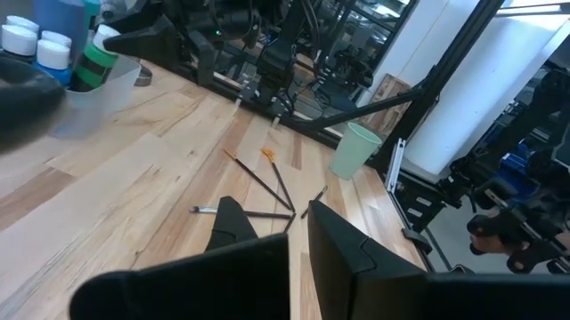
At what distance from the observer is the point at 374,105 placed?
72.7 centimetres

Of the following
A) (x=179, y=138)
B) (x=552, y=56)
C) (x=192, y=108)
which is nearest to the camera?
(x=179, y=138)

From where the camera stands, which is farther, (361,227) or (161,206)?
(361,227)

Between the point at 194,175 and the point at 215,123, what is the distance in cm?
20.0

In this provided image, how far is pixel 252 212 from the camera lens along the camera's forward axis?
388 mm

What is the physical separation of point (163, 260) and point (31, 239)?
0.10 metres

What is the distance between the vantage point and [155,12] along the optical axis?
1.189 feet

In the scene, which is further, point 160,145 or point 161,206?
point 160,145

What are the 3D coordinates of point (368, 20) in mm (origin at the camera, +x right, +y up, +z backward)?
(985, 1740, -3481)

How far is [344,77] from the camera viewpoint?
2166 millimetres

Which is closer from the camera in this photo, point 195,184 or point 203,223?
point 203,223

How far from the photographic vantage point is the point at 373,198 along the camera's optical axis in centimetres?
62.5

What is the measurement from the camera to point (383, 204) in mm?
622

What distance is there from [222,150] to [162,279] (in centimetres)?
46.5

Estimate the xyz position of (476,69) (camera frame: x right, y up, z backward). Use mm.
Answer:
(2228, 1102, -3368)

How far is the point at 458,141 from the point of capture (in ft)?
11.84

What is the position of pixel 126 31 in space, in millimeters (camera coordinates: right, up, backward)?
(-199, 163, -353)

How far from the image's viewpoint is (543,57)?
10.362 feet

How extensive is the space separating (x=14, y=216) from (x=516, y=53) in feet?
13.94

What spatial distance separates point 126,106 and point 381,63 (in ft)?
11.89

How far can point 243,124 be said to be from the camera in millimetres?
636

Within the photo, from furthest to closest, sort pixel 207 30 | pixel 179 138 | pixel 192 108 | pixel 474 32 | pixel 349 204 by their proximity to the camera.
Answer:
1. pixel 474 32
2. pixel 192 108
3. pixel 349 204
4. pixel 179 138
5. pixel 207 30

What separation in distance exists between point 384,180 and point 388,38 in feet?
10.81
